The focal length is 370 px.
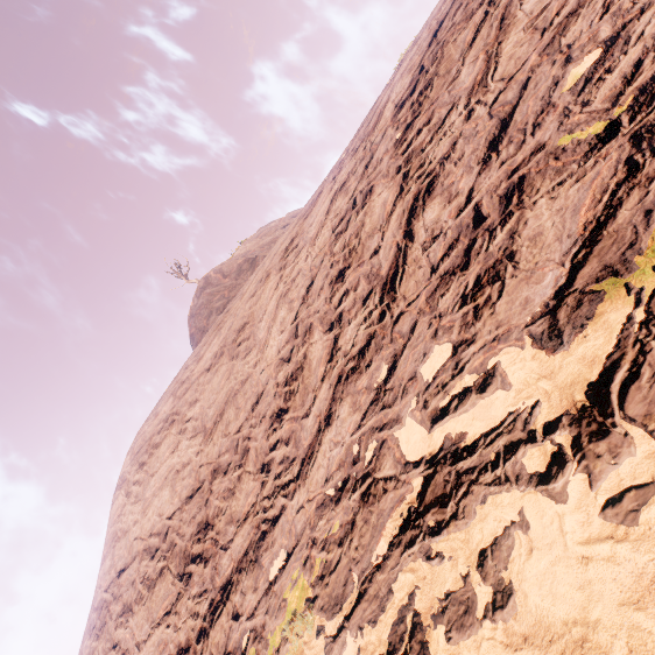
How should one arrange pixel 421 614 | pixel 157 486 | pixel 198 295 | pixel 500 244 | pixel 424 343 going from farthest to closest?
pixel 198 295 > pixel 157 486 > pixel 424 343 > pixel 500 244 > pixel 421 614

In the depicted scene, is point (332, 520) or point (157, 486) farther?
point (157, 486)

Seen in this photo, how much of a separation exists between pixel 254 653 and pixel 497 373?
14.7 ft

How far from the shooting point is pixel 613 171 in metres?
2.68

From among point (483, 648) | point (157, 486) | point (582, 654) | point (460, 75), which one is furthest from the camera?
point (157, 486)

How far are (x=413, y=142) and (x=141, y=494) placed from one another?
12.1 meters

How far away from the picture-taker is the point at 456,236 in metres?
4.37

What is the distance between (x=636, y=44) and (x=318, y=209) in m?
7.79

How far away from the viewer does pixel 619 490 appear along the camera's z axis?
161cm

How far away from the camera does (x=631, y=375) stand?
6.01 ft

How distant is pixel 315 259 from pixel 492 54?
4.98 metres

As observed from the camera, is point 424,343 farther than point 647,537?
Yes

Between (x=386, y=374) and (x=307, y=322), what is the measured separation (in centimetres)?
352

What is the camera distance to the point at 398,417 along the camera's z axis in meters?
3.98

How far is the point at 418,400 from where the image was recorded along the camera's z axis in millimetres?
3738

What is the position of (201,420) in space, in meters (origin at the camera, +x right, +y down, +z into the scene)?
(-3.74, 2.70, 11.07)

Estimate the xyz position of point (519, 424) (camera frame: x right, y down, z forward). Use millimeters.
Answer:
(1177, 591, 2346)

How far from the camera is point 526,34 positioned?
459 centimetres

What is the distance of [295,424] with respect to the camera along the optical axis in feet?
22.4

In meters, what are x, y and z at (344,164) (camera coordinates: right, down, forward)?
(0.45, -4.43, 9.93)

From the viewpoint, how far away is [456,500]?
2549 mm

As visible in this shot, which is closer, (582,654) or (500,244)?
(582,654)

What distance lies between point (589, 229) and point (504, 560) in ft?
7.31
